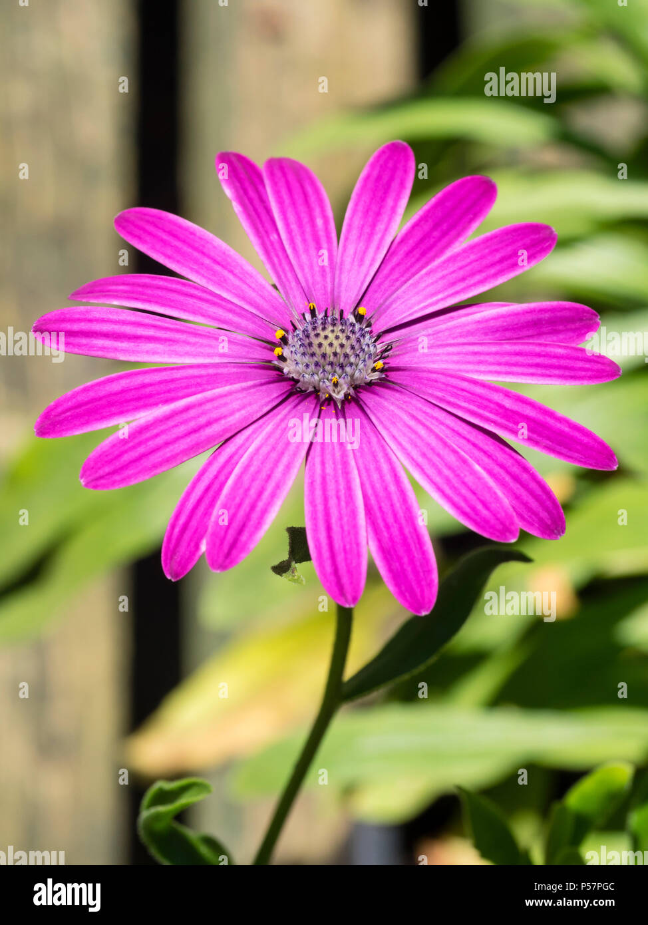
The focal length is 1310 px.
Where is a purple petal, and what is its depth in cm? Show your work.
Position in the image: (138, 394)
Opposite edges: (36, 422), (275, 370)
Span in the image = √((275 − 36)² + (422 − 370)²) = 245 px
Real span ≈ 2.5 cm
Distance from the camera = focal length × real span / span in the image = 1310 × 2.5 / 245 = 13.4 cm
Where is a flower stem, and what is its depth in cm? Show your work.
Position in the image: (315, 733)
Opposite edges: (265, 862), (351, 609)
Span in the image = √((351 − 265)² + (862 − 609)²) = 267 px
Real span ≈ 3.0 cm
Distance from the camera = focal length × real span / span in the image = 1310 × 3.0 / 267 = 14.7 cm
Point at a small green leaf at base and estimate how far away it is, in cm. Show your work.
Position in the image: (173, 832)
Opposite edges: (154, 784), (199, 864)
Span in the image = √((199 − 154)² + (864 − 784)²) = 92 px
Real span ≈ 1.1 cm
Distance from the camera = focal length × real span / span in the image = 1310 × 1.1 / 92 = 15.7 cm
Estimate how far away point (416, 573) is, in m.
0.13
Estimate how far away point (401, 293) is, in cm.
14.8
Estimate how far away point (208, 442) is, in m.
0.14
